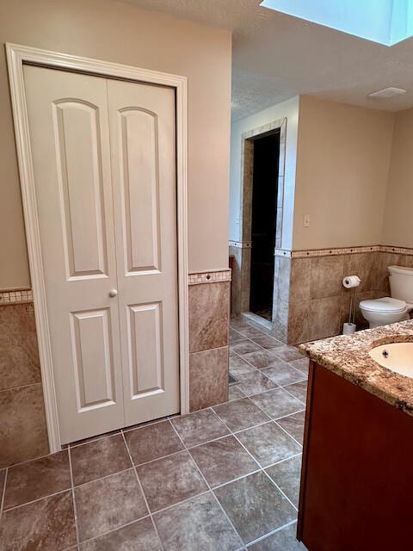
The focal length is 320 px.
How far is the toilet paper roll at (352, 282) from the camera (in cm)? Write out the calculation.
Edges: (342, 282), (360, 282)
Real size ≈ 18.8 cm
Apparent size = 360 − 342 = 18 px
Distance from the camera = focal length × real size ÷ apparent size = 320 × 18.8 ÷ 18 = 334.2 cm
